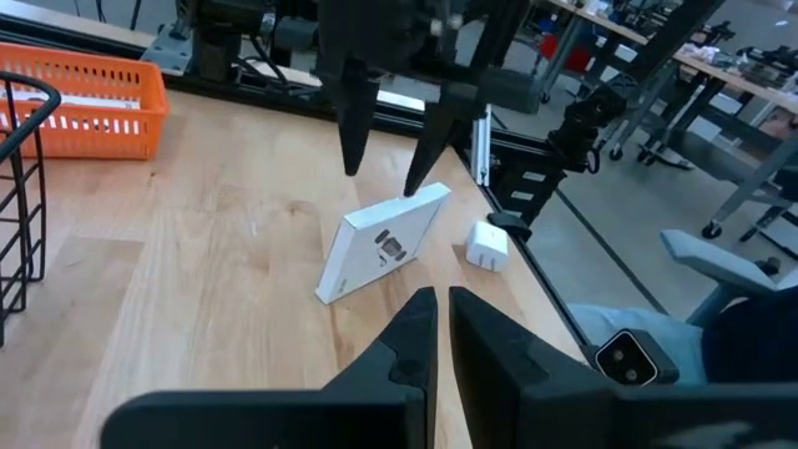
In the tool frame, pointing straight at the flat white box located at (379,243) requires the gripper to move down.
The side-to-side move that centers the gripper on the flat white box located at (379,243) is 2.9 centimeters to the left.
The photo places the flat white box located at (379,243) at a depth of 31.7 centimeters.
